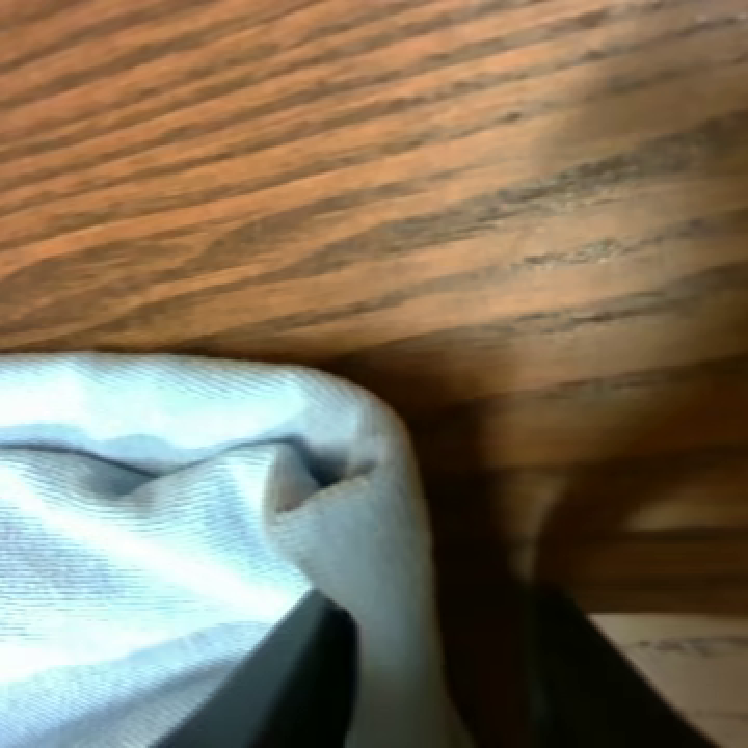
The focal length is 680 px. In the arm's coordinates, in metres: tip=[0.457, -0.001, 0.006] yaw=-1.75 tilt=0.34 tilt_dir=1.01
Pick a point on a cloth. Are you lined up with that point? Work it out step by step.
Cloth: at (69, 518)
Spot straight below the gripper: (432, 618)
Gap right in the picture ≈ -0.061 m
Gap up in the picture ≈ 0.006 m
Picture right, in the arm's axes = (cos(yaw), sin(yaw)) = (cos(-1.75), sin(-1.75)) = (-0.178, -0.984)
Picture up, in the arm's axes = (-sin(yaw), cos(yaw)) = (0.984, -0.178)
Move = gap right * picture right + gap up * picture up = -0.061 * (-0.178, -0.984) + 0.006 * (0.984, -0.178) = (0.017, 0.059) m
Target = tip + move = (0.457, -0.001) + (0.017, 0.059) = (0.474, 0.058) m
Length of the move = sqrt(0.017^2 + 0.059^2) = 0.061 m
Lined up (within 0.02 m)? 0.061 >= 0.02, so no
